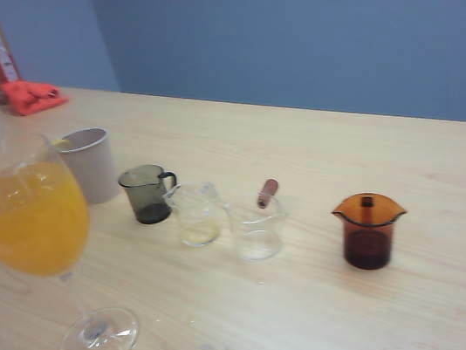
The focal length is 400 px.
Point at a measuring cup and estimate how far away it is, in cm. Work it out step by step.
Position in the image: (193, 201)
Opposite edges: (177, 220), (217, 204)
Size in pixels = √((217 - 177)² + (220 - 204)²) = 43 px
True size ≈ 5.8 cm
Distance = focal length × true size / size in pixels = 400 × 5.8 / 43 = 54.0 cm
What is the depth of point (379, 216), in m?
0.416
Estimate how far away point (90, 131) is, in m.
0.595
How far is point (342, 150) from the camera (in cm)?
64.4
